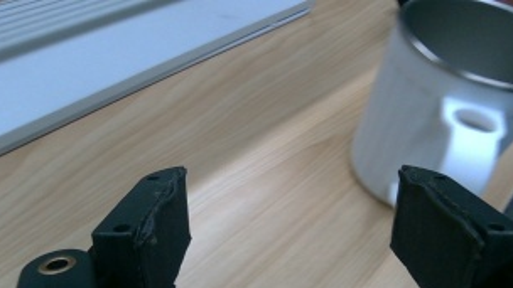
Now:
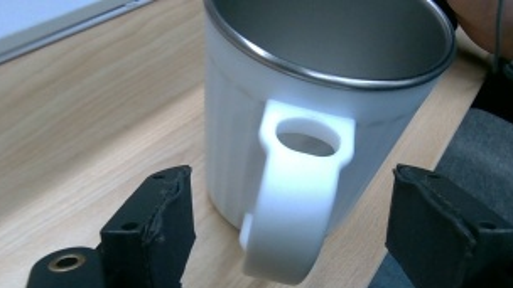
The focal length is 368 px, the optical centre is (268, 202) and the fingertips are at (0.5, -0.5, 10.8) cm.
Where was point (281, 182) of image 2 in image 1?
[459, 149]
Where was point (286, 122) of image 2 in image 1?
[458, 111]
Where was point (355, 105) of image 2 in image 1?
[505, 102]
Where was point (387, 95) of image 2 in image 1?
out of view
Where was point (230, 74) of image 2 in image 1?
[414, 78]
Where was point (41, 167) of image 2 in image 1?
[226, 144]
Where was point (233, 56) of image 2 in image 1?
[418, 65]
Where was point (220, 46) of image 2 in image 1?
[407, 57]
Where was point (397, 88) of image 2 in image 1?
out of view
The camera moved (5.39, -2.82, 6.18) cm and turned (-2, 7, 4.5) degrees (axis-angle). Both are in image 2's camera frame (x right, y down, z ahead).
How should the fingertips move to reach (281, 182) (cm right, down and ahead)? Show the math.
Match in image 1: (459, 149)
Lens distortion: small
With the camera's turn undone = (459, 149) rotated by (2, -7, -4.5) degrees = (401, 126)
Disparity in x = 401 - 281 = 120 px
Pixels from centre = 401 - 268 = 133 px
Depth = (focal length · move right - pixels from centre · move ahead) / disparity = (368 · 5.39 - 133 · 6.18) / 120 = (1983.52 - 821.94) / 120 = 1161.58 / 120 = 9.7 cm
Right of the camera = (x - centre x) · depth / focal length = (281 - 268) · 9.7 / 368 = 0.3 cm
Down from the camera = (y - centre y) · depth / focal length = (182 - 202) · 9.7 / 368 = -0.5 cm
From the fingertips = (right, down, depth) - fingertips = (0.3, -0.5, 9.7) - (0.5, -0.5, 10.8) = (-0.2, 0.0, -1.1) cm
Would the fingertips close on that exact spot? yes
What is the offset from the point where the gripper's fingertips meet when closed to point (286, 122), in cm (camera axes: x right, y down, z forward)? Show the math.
Match in image 1: (458, 111)
Lens distortion: small
With the camera's turn undone = (458, 111) rotated by (2, -7, -4.5) degrees = (398, 90)
Disparity in x = 398 - 286 = 112 px
Pixels from centre = 398 - 268 = 130 px
Depth = (focal length · move right - pixels from centre · move ahead) / disparity = (368 · 5.39 - 130 · 6.18) / 112 = (1983.52 - 803.4) / 112 = 1180.12 / 112 = 10.5 cm
Right of the camera = (x - centre x) · depth / focal length = (286 - 268) · 10.5 / 368 = 0.5 cm
Down from the camera = (y - centre y) · depth / focal length = (122 - 202) · 10.5 / 368 = -2.3 cm
From the fingertips = (right, down, depth) - fingertips = (0.5, -2.3, 10.5) - (0.5, -0.5, 10.8) = (0.0, -1.8, -0.3) cm
Would the fingertips close on that exact spot? no
